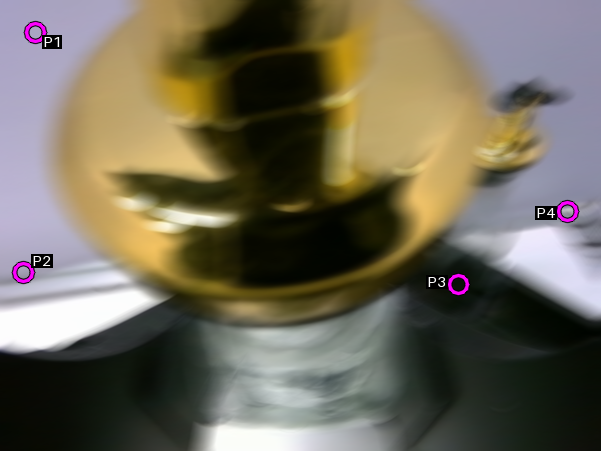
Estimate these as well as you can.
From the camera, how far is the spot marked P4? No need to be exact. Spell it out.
Five hundred two millimetres.
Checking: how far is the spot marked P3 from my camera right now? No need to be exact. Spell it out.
Three hundred twenty-eight millimetres.
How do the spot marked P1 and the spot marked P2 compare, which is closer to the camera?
The spot marked P1.
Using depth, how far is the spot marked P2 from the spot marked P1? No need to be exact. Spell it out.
Three hundred forty millimetres.
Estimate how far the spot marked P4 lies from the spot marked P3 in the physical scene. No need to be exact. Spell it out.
Two hundred ninety-six millimetres.
